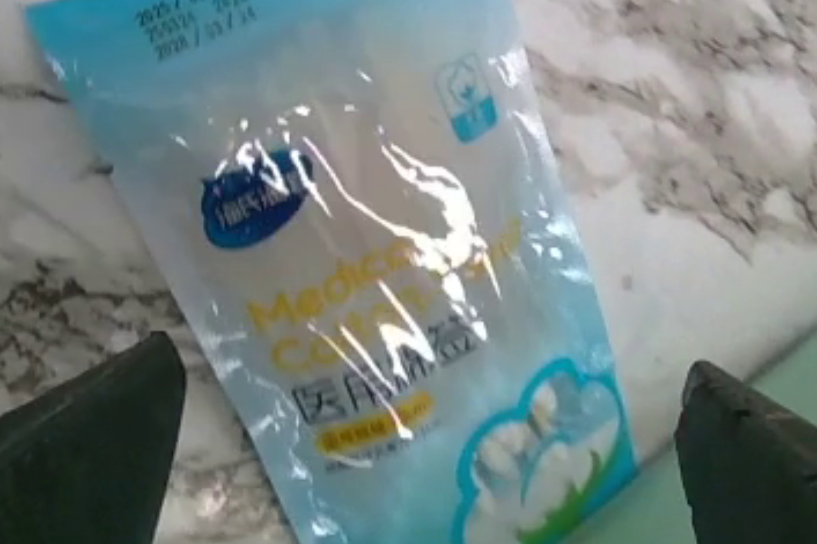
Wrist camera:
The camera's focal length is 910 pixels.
(1) How far in front of the tool tip does the packet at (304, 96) sit along the tool axis, ignoring sideways offset?
Solution: 0.065 m.
(2) teleop check: sideways distance from claw to the packet?
Solution: 0.024 m to the left.
